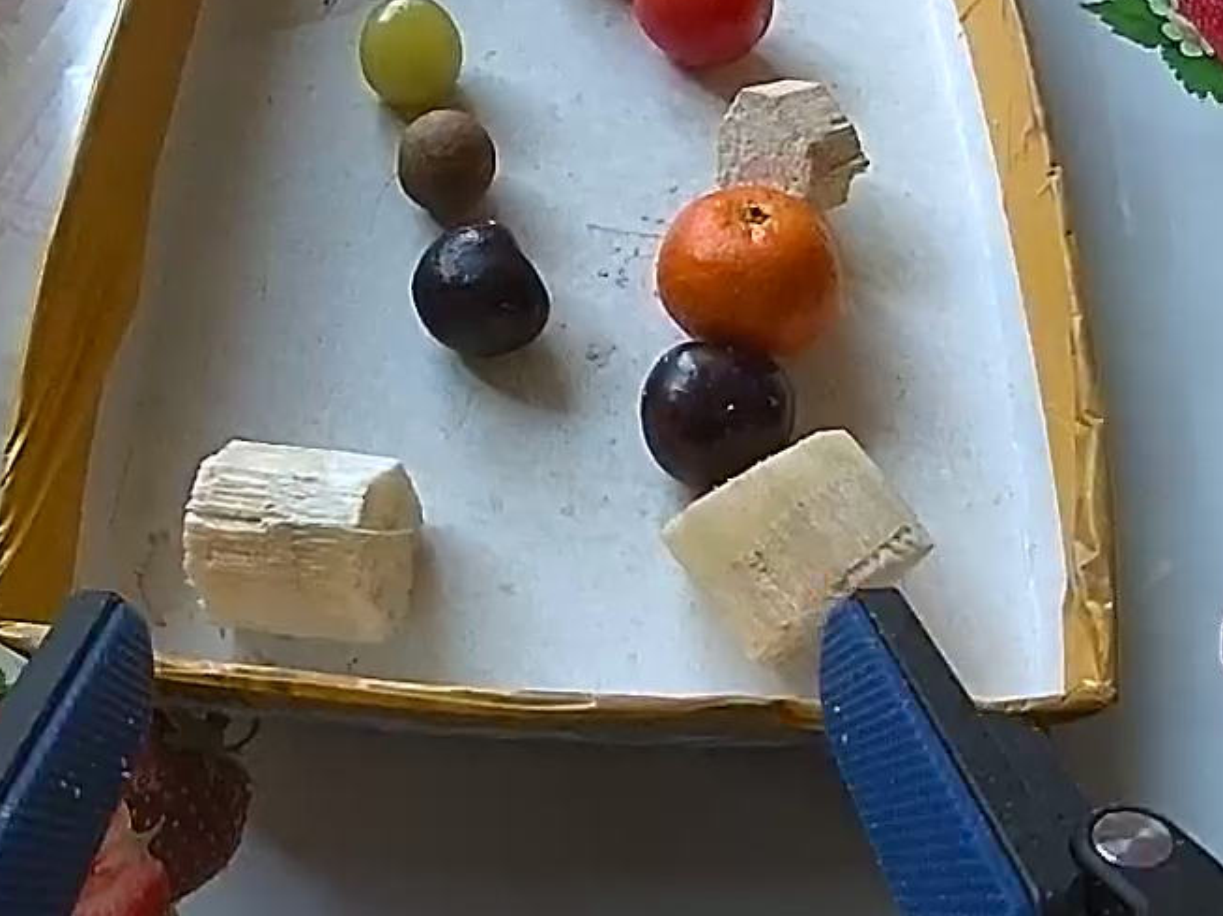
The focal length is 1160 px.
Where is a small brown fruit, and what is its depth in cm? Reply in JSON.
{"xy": [444, 159], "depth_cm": 23.6}
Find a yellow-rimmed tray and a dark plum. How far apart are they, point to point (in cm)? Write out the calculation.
Yellow-rimmed tray: at (1029, 128), depth ≈ 21.7 cm
Dark plum: at (715, 412), depth ≈ 20.0 cm
Difference across the image ≈ 9.0 cm
Depth difference = 21.7 − 20.0 = 1.7 cm
Straight-line distance = √(difference across the image² + depth difference²) = √(9.0² + 1.7²) = 9.2 cm
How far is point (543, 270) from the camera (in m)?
0.24
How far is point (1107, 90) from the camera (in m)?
0.27
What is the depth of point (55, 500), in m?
0.19
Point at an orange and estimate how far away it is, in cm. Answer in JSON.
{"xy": [748, 268], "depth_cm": 20.6}
